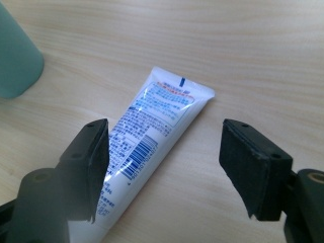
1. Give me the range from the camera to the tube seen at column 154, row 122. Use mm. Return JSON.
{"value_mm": 163}
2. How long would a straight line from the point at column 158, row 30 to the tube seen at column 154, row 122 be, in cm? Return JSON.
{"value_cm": 11.8}
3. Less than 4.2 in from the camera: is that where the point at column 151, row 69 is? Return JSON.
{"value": false}
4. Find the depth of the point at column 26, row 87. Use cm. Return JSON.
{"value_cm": 22.8}
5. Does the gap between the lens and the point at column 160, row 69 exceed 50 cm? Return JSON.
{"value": false}
